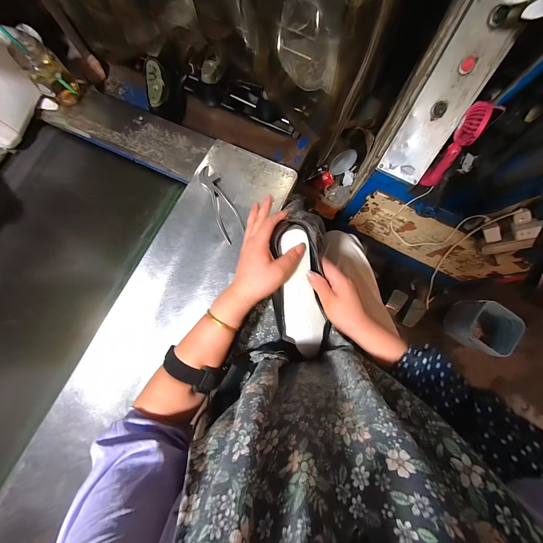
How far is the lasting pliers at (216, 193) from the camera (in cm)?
53.3
